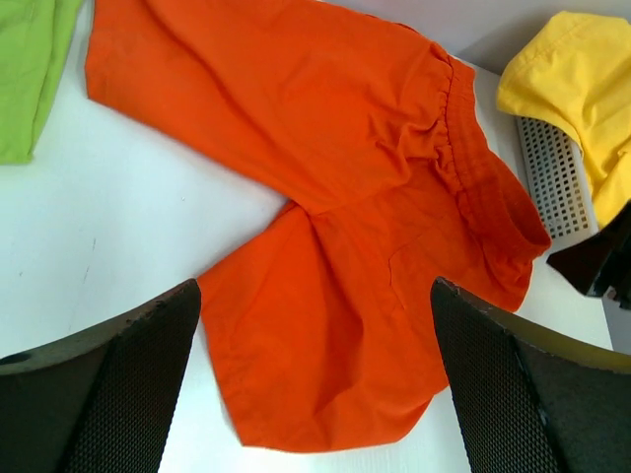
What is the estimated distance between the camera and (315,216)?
1.366 feet

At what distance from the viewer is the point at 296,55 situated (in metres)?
0.470

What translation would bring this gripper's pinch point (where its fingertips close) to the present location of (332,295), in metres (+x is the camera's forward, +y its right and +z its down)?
(0.257, 0.021, 0.043)

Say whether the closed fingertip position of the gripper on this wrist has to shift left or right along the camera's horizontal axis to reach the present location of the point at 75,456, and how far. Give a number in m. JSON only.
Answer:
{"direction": "left", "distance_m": 0.045}

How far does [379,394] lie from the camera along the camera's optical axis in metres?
0.391

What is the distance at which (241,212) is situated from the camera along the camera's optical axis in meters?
0.395

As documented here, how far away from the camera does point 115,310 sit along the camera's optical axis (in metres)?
0.319

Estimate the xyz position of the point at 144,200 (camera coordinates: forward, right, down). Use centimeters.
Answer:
(35.4, -16.0, -3.6)

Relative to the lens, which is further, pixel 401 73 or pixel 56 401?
pixel 401 73

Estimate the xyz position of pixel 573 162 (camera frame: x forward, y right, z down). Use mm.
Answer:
(556, 389, -115)

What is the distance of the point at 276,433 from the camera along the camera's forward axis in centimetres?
34.7

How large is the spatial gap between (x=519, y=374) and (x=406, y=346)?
0.366m

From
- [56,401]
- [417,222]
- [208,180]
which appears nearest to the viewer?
[56,401]

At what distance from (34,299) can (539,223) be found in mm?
590

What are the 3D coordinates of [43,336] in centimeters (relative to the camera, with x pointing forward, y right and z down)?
(29.2, -21.2, 7.7)

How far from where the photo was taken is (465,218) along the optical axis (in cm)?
53.4

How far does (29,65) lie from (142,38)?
4.23 inches

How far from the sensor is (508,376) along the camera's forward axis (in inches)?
3.44

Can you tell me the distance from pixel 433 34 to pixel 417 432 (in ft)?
1.934

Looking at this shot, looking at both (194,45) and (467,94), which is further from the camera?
(467,94)

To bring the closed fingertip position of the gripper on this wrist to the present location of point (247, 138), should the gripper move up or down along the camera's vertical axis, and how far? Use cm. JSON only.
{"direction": "up", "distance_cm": 12.6}

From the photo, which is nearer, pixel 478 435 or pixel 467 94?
pixel 478 435

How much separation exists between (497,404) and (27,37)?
424 mm

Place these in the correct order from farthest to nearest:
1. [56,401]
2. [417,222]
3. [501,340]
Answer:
[417,222] → [501,340] → [56,401]

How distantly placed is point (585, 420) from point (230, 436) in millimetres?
332

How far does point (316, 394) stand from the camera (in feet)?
1.222

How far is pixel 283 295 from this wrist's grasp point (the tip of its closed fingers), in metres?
0.237
